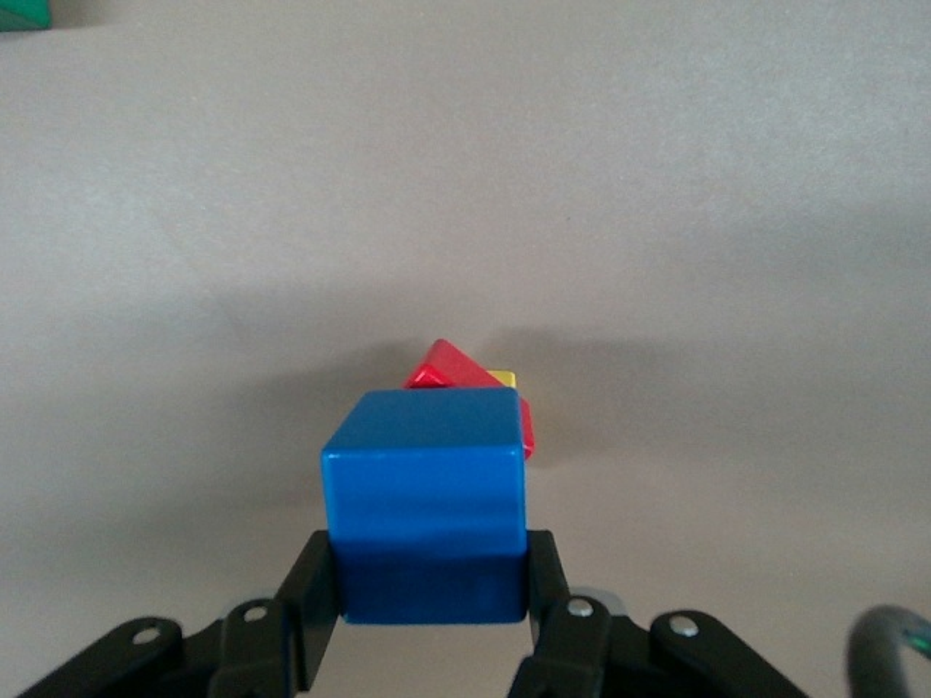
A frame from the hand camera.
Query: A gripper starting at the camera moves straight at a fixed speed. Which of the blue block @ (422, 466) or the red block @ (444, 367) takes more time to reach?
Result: the red block
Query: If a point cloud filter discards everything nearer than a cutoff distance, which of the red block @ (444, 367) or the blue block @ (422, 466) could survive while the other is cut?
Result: the red block
